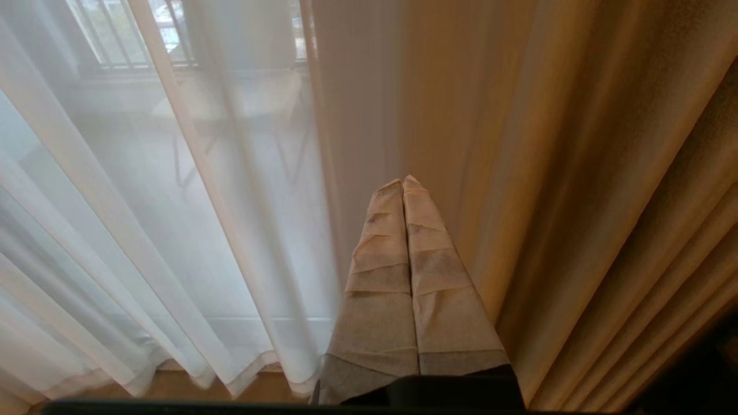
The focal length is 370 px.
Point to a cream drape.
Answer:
(576, 172)

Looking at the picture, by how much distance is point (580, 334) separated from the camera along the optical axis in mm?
609

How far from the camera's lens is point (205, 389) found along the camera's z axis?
1293 millimetres

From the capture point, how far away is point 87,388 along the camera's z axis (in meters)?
1.281

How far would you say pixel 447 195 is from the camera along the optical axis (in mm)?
631
